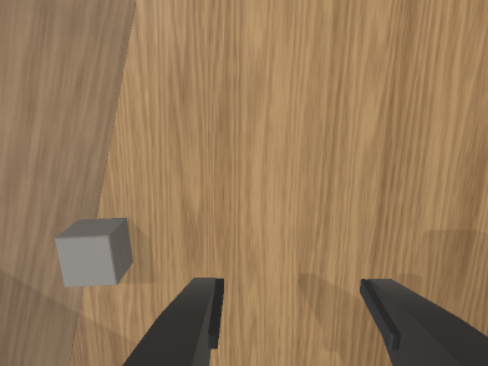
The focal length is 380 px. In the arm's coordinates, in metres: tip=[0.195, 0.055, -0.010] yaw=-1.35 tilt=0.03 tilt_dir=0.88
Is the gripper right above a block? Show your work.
Block: at (95, 252)
Where the gripper would land: (277, 204)
Gap right in the image ≈ -0.086 m
Gap up in the image ≈ -0.016 m
Image right, in the arm's axes = (cos(yaw), sin(yaw)) = (cos(-1.35), sin(-1.35)) = (0.219, -0.976)
Image up, in the arm's axes = (-sin(yaw), cos(yaw)) = (0.976, 0.219)
Move = gap right × image right + gap up × image up = -0.086 × (0.219, -0.976) + (-0.016) × (0.976, 0.219) = (-0.034, 0.080) m
Target = tip + move = (0.195, 0.055) + (-0.034, 0.080) = (0.161, 0.135) m
Distance to move = √((-0.034)² + 0.080²) = 0.087 m
Lined up (within 0.02 m)? 0.087 ≥ 0.02, so no
